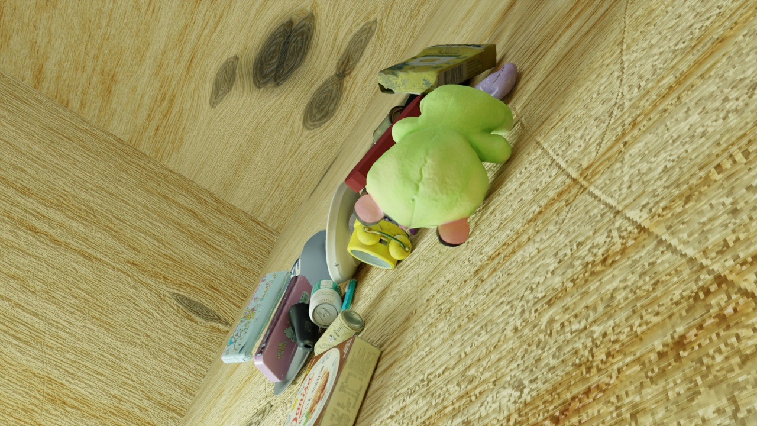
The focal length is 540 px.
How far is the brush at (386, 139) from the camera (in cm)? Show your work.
Edges: (423, 96), (350, 188)
Physical span across the line of sight ≈ 17.5 cm
Span in pixels = sqrt((423 - 350)^2 + (188 - 96)^2) = 117 px
Distance = focal length * physical span / span in pixels = 540 * 17.5 / 117 = 80.8 cm
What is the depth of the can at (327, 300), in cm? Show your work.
Edges: (329, 279), (322, 328)
Physical span across the line of sight ≈ 8.5 cm
Span in pixels = sqrt((329 - 322)^2 + (328 - 279)^2) = 49 px
Distance = focal length * physical span / span in pixels = 540 * 8.5 / 49 = 93.7 cm
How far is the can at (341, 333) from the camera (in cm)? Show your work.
Edges: (313, 348), (363, 321)
Physical span across the line of sight ≈ 8.1 cm
Span in pixels = sqrt((363 - 313)^2 + (348 - 321)^2) = 57 px
Distance = focal length * physical span / span in pixels = 540 * 8.1 / 57 = 76.7 cm
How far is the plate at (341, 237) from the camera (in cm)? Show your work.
Edges: (341, 182), (343, 282)
Physical span across the line of sight ≈ 17.7 cm
Span in pixels = sqrt((343 - 341)^2 + (282 - 182)^2) = 100 px
Distance = focal length * physical span / span in pixels = 540 * 17.7 / 100 = 95.6 cm
